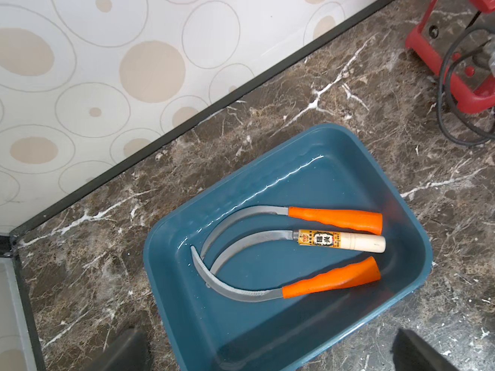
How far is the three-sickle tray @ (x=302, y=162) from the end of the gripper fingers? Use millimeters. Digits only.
354
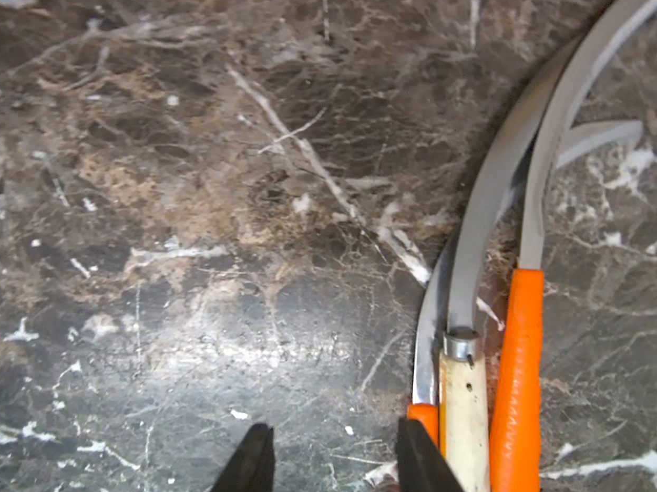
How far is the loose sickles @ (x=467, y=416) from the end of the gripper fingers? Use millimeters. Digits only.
96
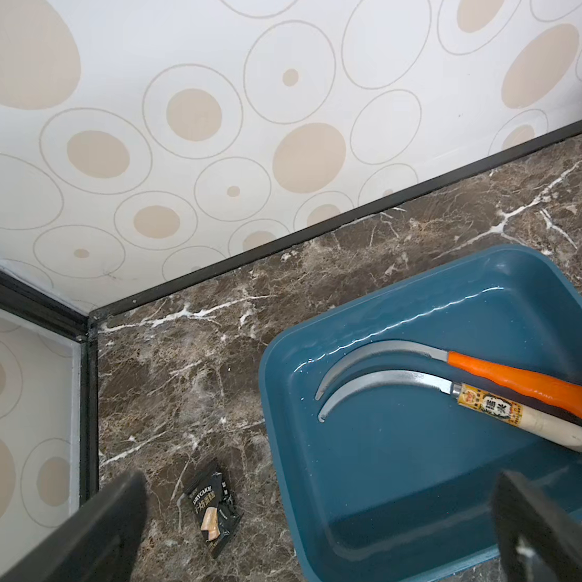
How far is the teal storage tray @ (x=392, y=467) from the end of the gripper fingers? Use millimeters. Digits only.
334
